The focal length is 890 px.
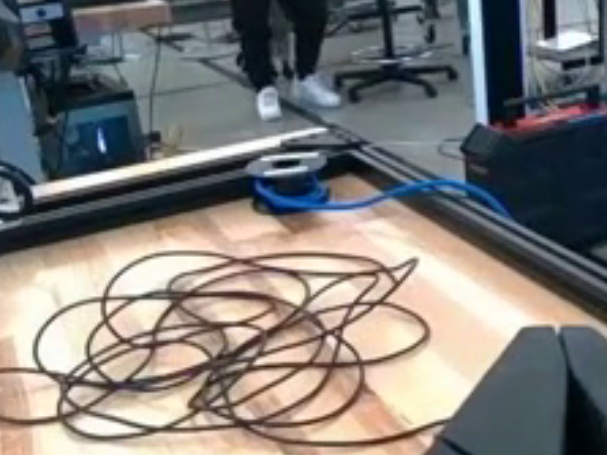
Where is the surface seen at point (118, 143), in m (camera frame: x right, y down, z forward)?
(-0.532, -0.253, 2.780)

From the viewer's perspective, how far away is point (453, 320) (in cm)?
52.3

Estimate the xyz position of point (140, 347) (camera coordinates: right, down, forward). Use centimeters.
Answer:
(-9.4, 7.2, 55.5)

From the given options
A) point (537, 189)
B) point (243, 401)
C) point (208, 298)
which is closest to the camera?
point (243, 401)

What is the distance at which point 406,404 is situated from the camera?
0.45 meters

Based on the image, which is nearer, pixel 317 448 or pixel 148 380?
pixel 317 448

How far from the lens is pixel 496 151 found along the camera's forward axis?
224.9 centimetres

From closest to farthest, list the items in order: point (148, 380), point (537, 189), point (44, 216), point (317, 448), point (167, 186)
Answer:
point (317, 448) → point (148, 380) → point (44, 216) → point (167, 186) → point (537, 189)

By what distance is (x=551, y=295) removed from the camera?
0.53m

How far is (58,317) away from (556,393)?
0.57 meters

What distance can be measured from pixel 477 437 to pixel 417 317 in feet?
1.53

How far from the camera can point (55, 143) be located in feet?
8.44

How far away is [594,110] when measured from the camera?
2397 mm

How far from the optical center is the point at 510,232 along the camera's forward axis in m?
0.59

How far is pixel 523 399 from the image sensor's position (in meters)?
0.08

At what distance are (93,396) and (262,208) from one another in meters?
0.29

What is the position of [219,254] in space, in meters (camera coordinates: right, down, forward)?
(-0.059, 0.020, 0.679)

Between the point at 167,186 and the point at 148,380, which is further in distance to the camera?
the point at 167,186

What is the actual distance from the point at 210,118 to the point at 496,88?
1803 mm

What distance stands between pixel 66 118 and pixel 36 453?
2273 mm

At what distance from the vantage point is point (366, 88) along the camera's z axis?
450.1cm

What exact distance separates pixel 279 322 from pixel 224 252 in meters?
0.14

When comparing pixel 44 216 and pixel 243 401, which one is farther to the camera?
pixel 44 216
